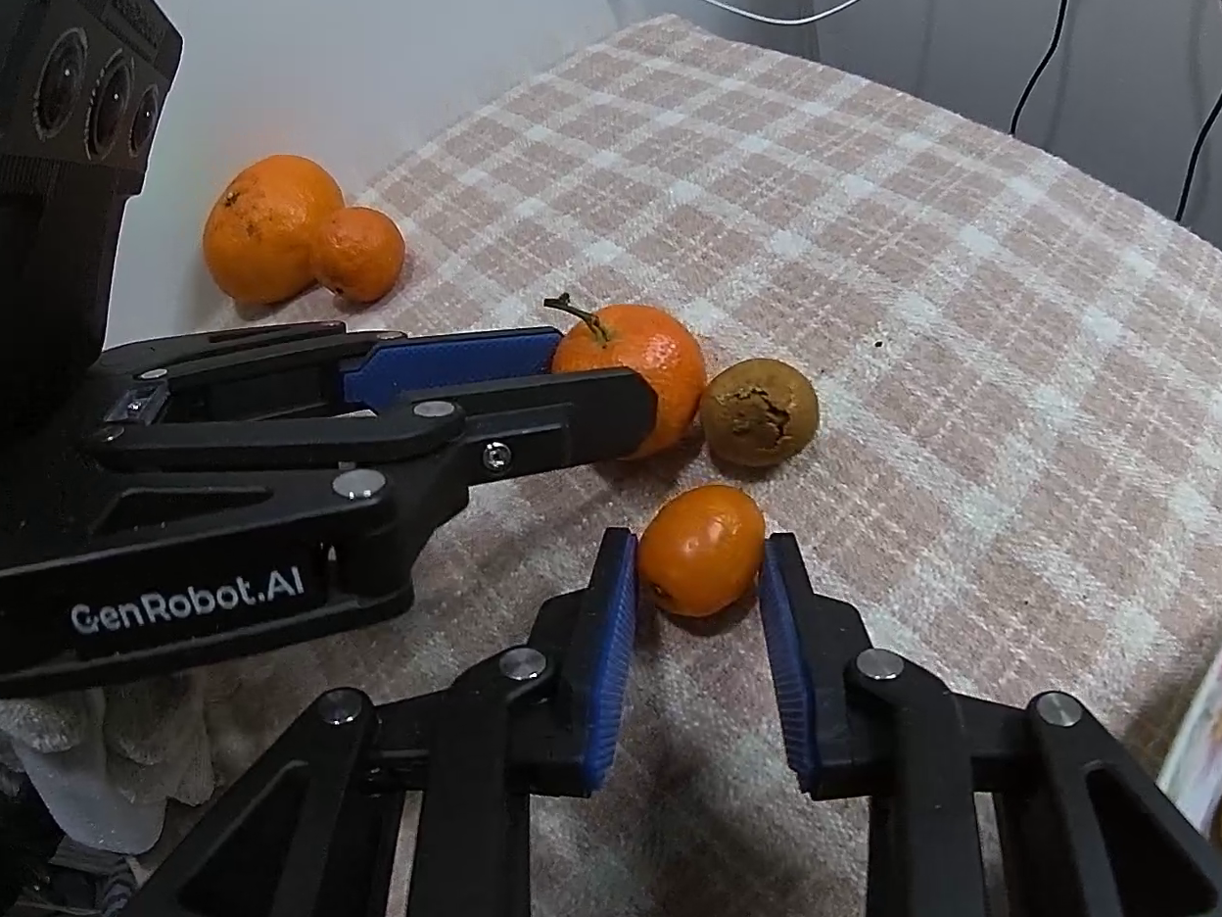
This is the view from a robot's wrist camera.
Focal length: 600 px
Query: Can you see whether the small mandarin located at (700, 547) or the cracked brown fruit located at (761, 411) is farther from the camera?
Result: The cracked brown fruit.
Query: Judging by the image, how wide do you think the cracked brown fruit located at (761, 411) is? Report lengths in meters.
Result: 0.027 m.
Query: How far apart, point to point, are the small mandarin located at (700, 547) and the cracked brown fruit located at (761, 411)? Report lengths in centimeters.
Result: 3.5 cm.
